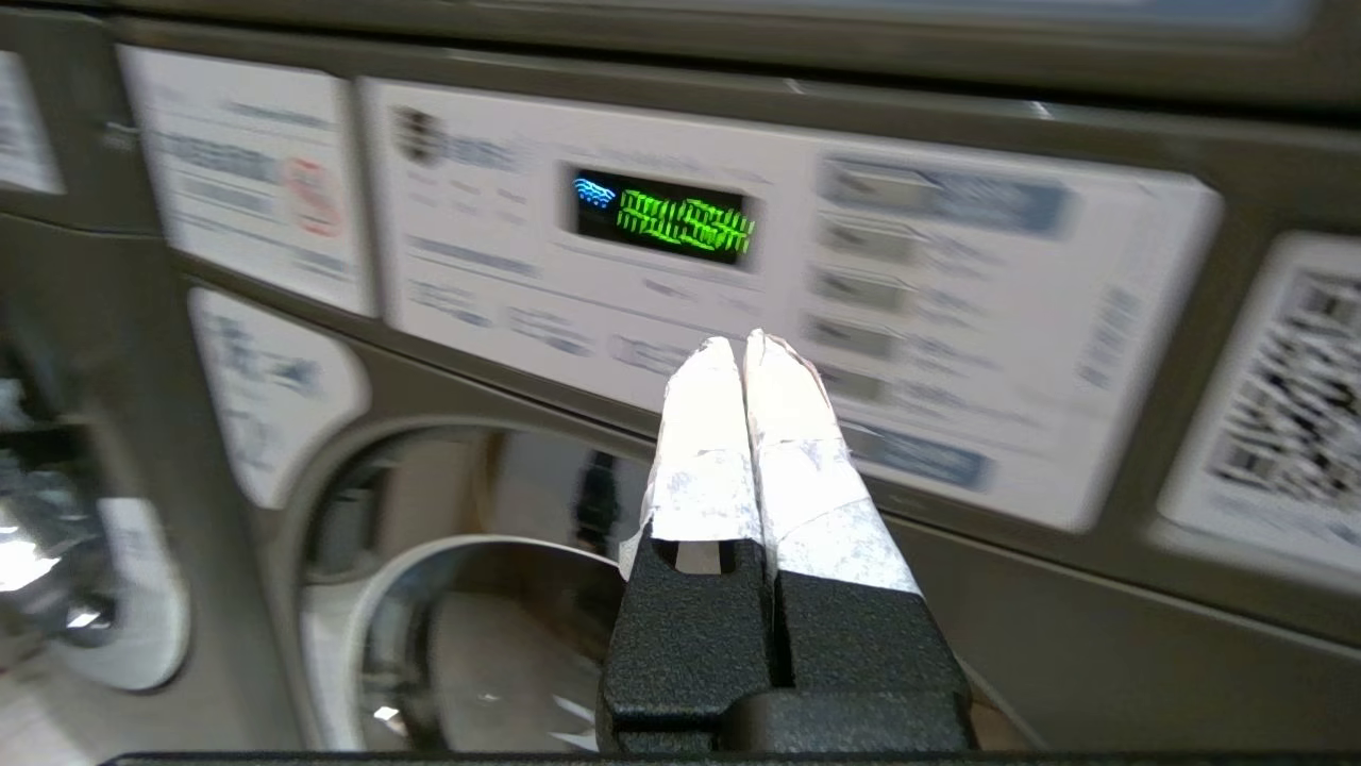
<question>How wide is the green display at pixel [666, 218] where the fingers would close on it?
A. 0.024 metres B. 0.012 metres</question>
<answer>A</answer>
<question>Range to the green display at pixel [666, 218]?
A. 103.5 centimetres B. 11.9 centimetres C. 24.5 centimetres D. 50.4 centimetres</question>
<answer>C</answer>
